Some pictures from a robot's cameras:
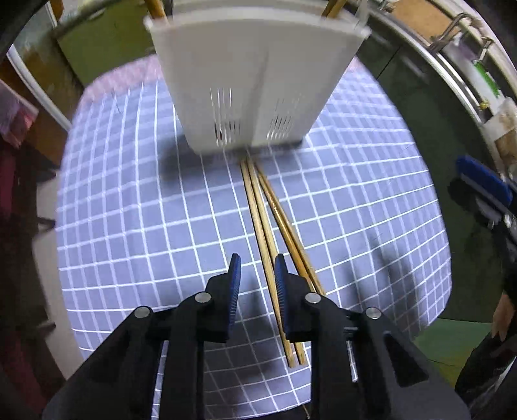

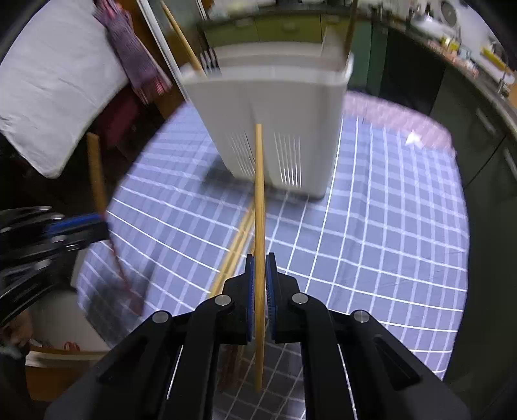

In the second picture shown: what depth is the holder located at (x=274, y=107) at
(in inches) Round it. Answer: Approximately 5 in.
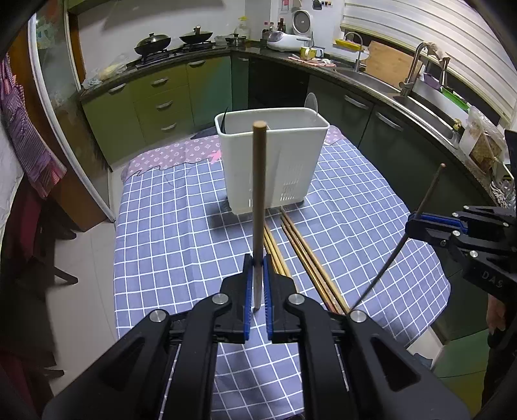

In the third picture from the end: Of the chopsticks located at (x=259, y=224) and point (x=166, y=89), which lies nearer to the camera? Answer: The chopsticks located at (x=259, y=224) is the nearer one.
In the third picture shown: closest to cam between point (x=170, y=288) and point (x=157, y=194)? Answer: The nearer one is point (x=170, y=288).
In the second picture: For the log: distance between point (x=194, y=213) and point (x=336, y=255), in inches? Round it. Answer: Straight line: 7 in.
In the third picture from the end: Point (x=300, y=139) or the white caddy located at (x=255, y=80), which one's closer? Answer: It's the white caddy located at (x=255, y=80).
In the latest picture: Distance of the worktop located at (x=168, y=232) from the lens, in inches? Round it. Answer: Roughly 12 in from the viewpoint.
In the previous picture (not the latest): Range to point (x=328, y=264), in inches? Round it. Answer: 8 in from the camera.
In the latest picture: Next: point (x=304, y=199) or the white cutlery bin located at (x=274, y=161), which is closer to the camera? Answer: The white cutlery bin located at (x=274, y=161) is nearer.
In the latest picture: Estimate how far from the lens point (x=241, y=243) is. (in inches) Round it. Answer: About 12 in.
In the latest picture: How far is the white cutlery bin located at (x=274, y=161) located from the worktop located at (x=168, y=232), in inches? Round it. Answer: About 8 in.
